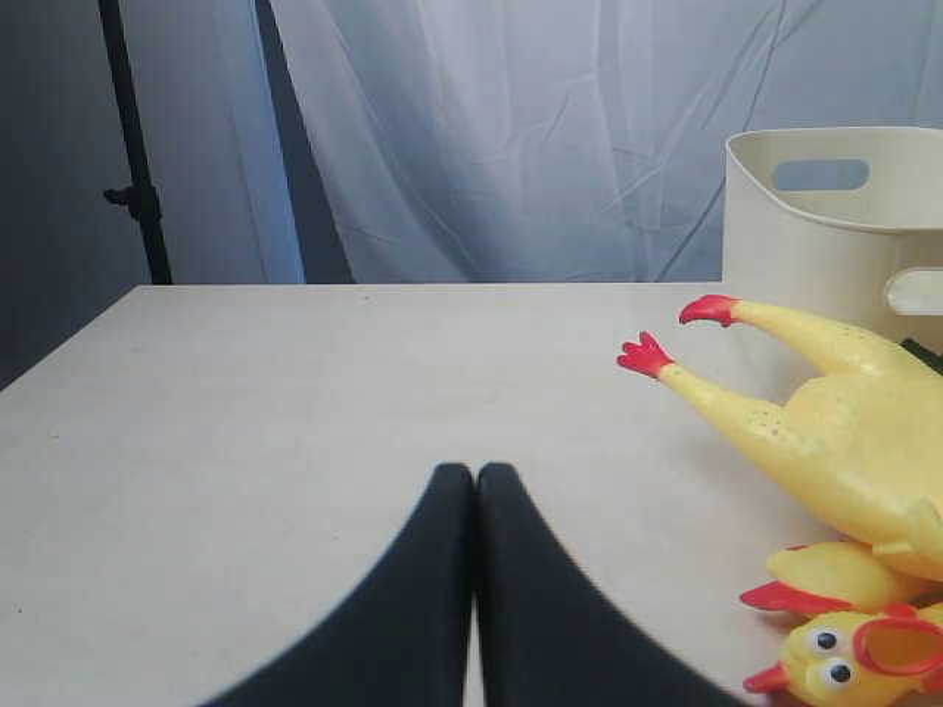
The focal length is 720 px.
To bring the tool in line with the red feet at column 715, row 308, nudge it right.
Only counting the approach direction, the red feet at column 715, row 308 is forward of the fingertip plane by twelve inches.
